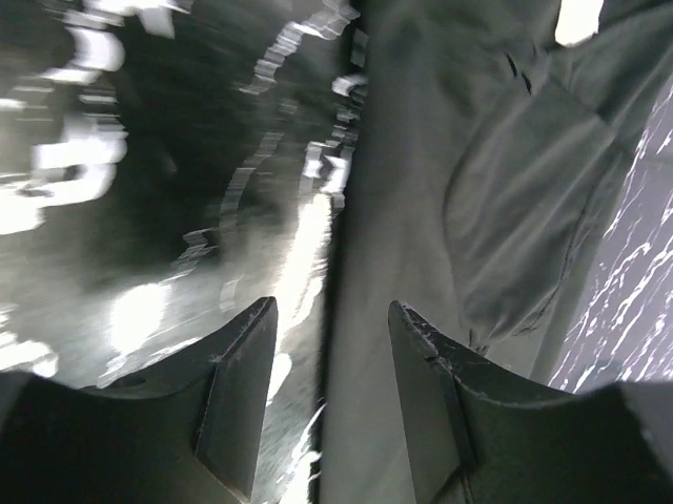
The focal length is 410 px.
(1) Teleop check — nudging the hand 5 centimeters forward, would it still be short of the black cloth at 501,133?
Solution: Yes
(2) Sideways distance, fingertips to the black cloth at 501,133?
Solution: Right 8.5 centimeters
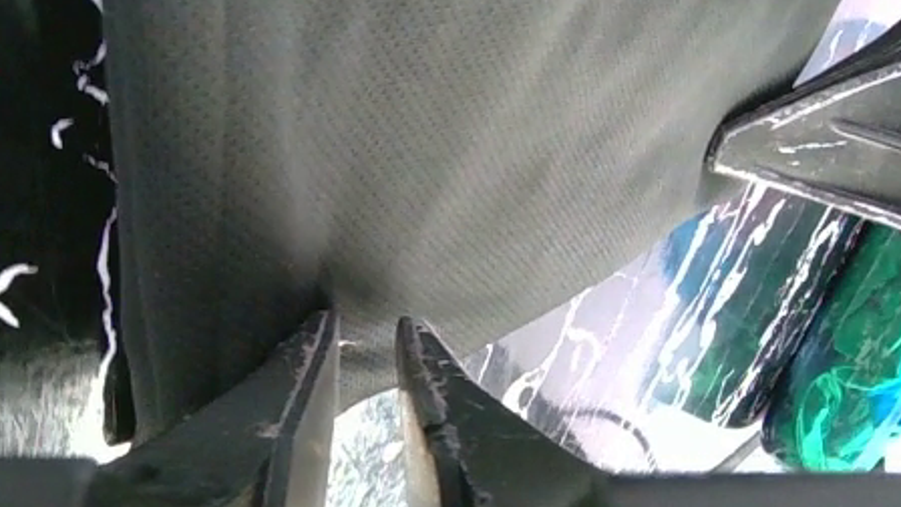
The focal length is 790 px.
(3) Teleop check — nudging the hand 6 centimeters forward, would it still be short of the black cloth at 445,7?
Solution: No
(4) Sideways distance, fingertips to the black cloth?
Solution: Right 1.4 centimeters
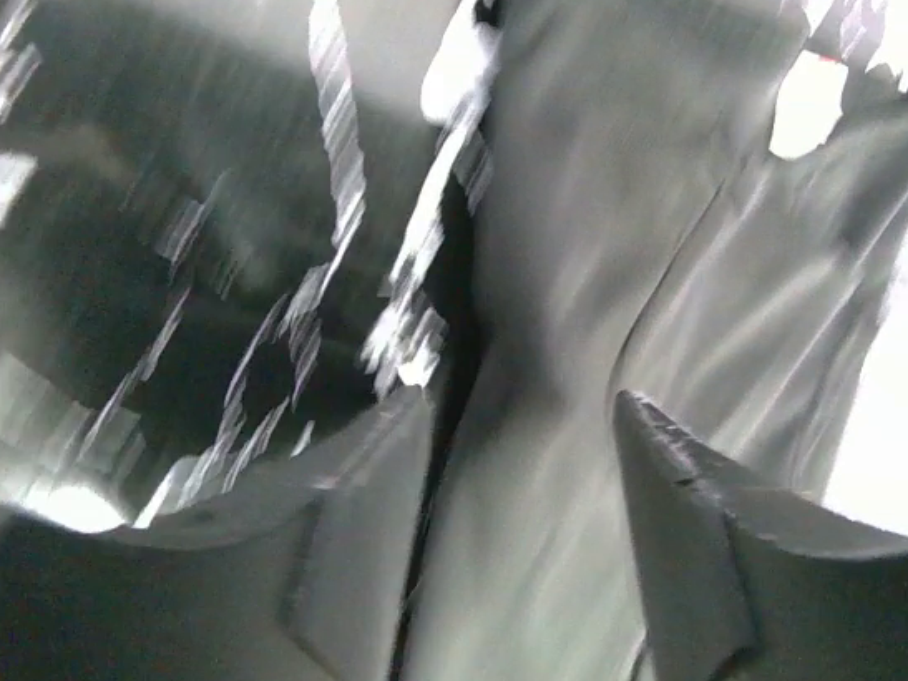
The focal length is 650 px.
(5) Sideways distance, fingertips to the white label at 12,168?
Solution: Left 7.3 centimeters
